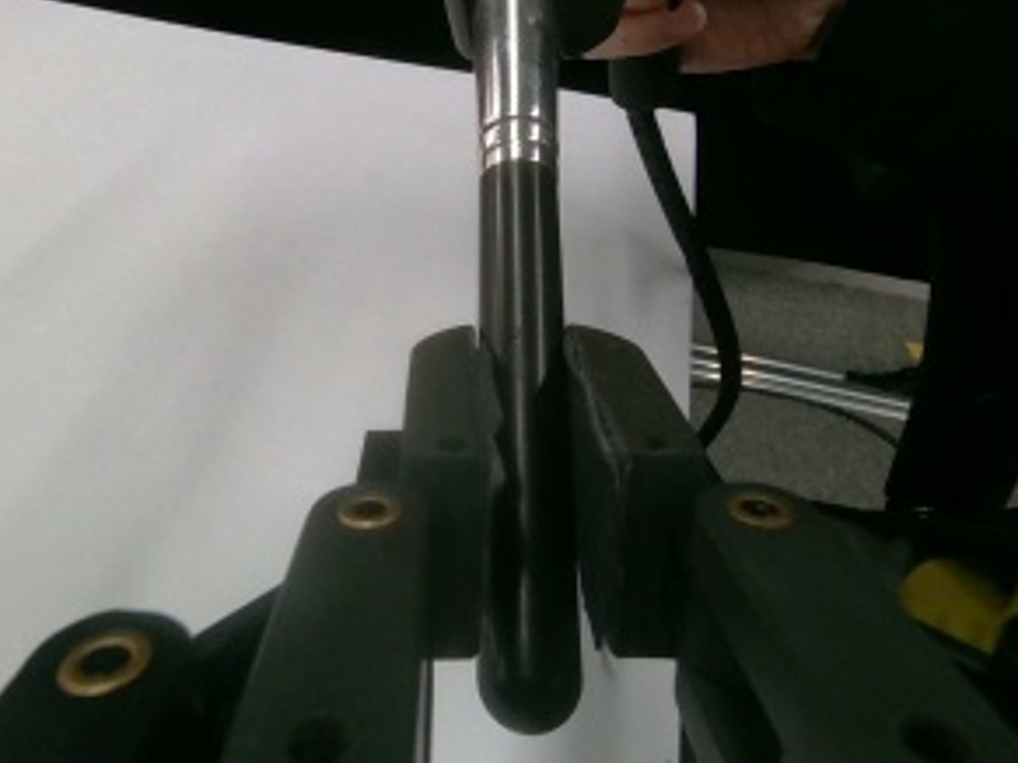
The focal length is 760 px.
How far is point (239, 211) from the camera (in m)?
0.360
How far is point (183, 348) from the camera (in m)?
0.286
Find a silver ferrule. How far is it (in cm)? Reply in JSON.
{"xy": [515, 71], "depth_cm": 11.2}
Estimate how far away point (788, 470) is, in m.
1.099
